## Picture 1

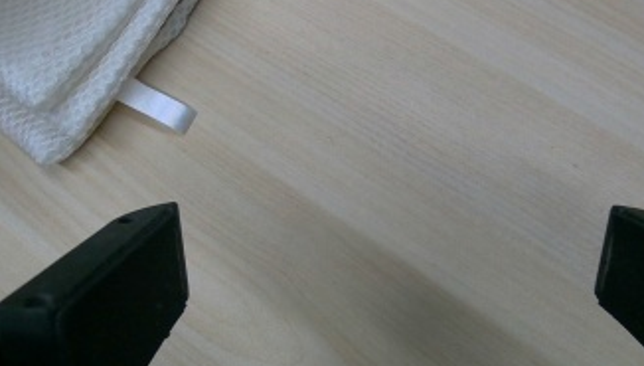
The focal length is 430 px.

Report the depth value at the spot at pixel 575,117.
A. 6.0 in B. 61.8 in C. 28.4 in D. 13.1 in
A
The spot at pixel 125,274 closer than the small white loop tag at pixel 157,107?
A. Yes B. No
A
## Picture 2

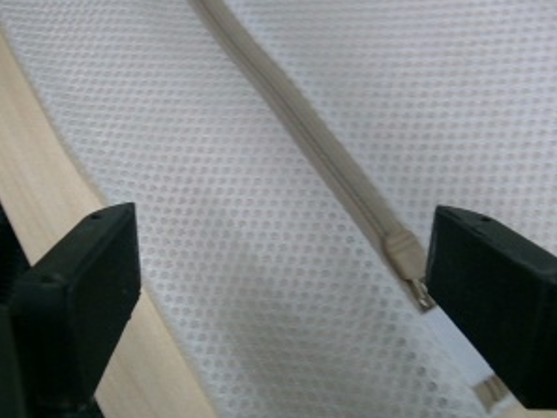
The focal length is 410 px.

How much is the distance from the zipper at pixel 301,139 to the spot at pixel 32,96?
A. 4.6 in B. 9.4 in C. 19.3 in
A
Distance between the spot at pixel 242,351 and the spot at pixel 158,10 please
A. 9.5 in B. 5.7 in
B
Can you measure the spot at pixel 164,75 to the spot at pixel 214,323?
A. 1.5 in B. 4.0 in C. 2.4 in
B
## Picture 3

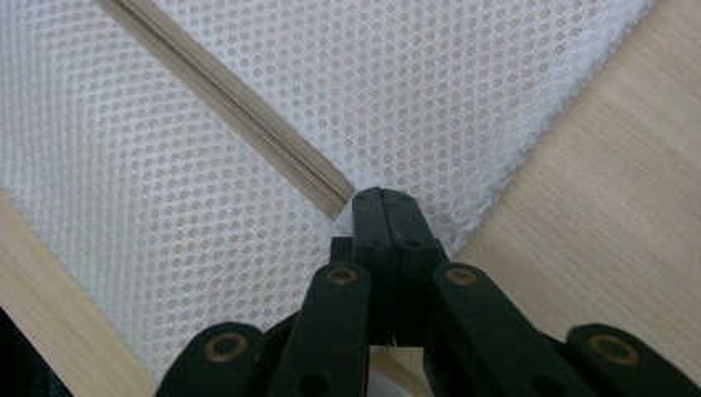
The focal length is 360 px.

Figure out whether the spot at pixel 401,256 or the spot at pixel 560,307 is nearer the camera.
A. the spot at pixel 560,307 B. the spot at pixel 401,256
B
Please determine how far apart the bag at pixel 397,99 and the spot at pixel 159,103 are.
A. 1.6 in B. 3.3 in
B
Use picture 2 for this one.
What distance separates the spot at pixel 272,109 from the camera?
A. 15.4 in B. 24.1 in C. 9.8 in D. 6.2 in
D
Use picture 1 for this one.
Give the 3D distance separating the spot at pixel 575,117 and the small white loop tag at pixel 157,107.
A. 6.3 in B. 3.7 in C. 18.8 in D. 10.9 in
A
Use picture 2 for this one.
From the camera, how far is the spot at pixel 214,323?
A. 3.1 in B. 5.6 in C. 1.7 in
B
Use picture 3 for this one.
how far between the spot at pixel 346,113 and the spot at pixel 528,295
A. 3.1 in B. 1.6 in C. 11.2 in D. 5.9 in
A
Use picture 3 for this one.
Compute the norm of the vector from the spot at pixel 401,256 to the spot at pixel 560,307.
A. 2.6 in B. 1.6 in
A
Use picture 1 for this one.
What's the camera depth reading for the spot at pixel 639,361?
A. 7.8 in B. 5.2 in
B
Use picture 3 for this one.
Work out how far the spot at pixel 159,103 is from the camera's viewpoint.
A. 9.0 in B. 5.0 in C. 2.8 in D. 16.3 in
B
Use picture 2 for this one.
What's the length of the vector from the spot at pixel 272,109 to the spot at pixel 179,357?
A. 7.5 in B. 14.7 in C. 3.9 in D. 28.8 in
C
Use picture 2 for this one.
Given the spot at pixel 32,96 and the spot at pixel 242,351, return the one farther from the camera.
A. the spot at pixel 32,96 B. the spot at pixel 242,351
A
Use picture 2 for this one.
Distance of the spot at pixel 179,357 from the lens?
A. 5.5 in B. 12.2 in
A
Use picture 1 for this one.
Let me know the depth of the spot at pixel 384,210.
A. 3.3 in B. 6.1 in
B
